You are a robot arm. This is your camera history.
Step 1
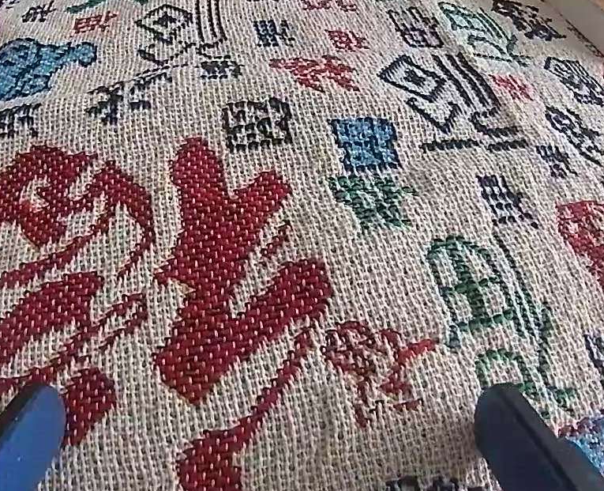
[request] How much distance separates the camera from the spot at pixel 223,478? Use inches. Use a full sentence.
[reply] The distance from the camera to the spot at pixel 223,478 is 4.0 in.
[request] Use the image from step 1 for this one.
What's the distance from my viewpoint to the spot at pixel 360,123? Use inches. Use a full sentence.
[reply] The distance from the camera to the spot at pixel 360,123 is 6.7 in.
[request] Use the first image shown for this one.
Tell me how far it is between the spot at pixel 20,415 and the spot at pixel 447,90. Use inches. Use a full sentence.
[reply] Between the spot at pixel 20,415 and the spot at pixel 447,90, the distance is 7.4 in.
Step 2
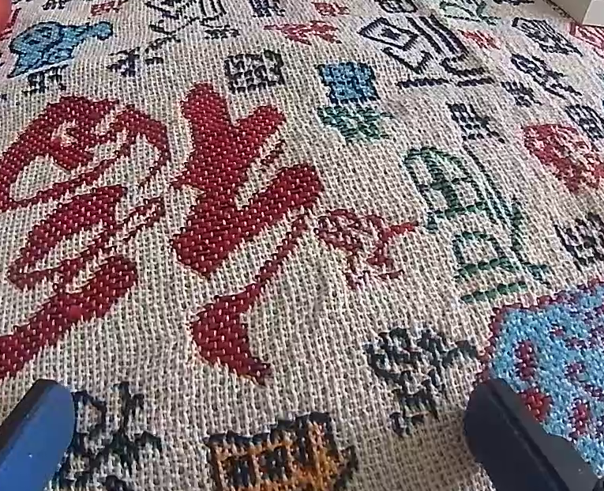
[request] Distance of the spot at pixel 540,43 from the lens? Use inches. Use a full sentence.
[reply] The spot at pixel 540,43 appears at a camera distance of 9.1 in.
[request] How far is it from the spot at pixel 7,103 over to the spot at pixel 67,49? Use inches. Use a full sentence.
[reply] Measured in 3D, the distance from the spot at pixel 7,103 to the spot at pixel 67,49 is 2.1 in.
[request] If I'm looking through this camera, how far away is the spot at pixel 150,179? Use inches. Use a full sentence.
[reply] The camera is separated from the spot at pixel 150,179 by 6.1 in.
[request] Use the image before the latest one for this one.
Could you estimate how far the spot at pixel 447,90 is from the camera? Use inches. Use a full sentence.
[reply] The estimated depth of the spot at pixel 447,90 from the camera is 7.5 in.
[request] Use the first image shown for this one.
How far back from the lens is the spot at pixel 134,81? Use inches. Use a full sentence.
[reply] The spot at pixel 134,81 has a depth from the camera of 6.7 in.
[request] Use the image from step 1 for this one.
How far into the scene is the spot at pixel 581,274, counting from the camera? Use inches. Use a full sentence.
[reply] Looking through the camera, the spot at pixel 581,274 is about 5.7 in away.
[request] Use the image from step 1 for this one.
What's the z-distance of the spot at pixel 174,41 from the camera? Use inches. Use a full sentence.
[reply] The depth of the spot at pixel 174,41 is 7.8 in.
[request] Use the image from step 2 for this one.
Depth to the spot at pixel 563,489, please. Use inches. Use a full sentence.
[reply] From the look of it, the spot at pixel 563,489 is 2.7 in from the camera.
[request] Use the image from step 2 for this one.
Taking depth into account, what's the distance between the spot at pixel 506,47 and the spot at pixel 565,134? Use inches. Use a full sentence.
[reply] Going straight from the spot at pixel 506,47 to the spot at pixel 565,134 covers 2.6 in.
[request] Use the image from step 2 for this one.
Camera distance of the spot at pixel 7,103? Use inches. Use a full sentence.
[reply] The distance between the lens and the spot at pixel 7,103 is 6.8 in.
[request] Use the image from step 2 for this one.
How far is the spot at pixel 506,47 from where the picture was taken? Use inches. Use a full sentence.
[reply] Measured from the camera, the spot at pixel 506,47 is 8.7 in away.
